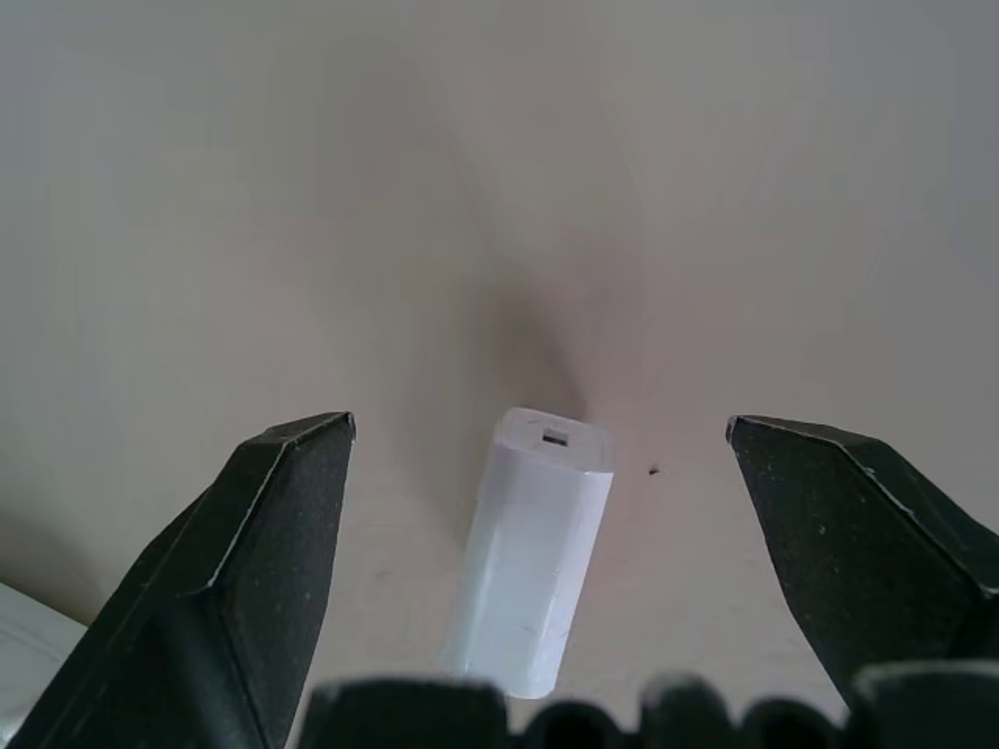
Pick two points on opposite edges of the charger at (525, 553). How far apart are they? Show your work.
Physical span ≈ 2.6 cm
Edges: (468, 538), (586, 570)
Span in pixels = √((586 - 468)² + (570 - 538)²) = 122 px
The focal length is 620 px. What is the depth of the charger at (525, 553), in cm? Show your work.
Distance from the camera = focal length · physical span / span in pixels = 620 · 2.6 / 122 = 13.2 cm
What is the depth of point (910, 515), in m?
0.065
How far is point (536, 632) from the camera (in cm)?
13.0
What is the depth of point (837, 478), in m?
0.075
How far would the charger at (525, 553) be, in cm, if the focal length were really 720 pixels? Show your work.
Distance from the camera = focal length · physical span / span in pixels = 720 · 2.6 / 122 = 15.3 cm
